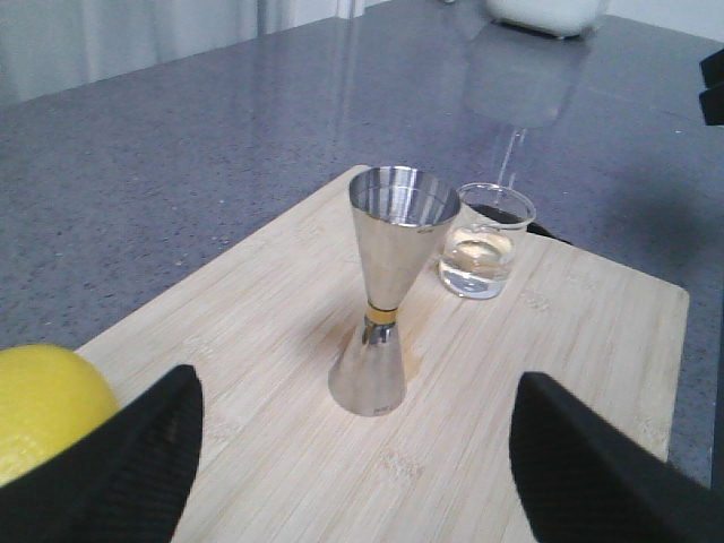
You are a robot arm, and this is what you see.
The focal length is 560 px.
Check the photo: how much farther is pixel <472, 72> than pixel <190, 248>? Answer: It's 0.405 m farther away.
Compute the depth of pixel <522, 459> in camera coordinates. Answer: Looks like 0.106 m.
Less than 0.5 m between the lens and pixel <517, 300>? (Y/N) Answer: Y
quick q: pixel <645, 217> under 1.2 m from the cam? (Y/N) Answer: Y
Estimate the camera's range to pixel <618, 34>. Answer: Pixel <618, 34> sits about 1.097 m away.
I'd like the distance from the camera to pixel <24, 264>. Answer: Pixel <24, 264> sits about 0.358 m away.
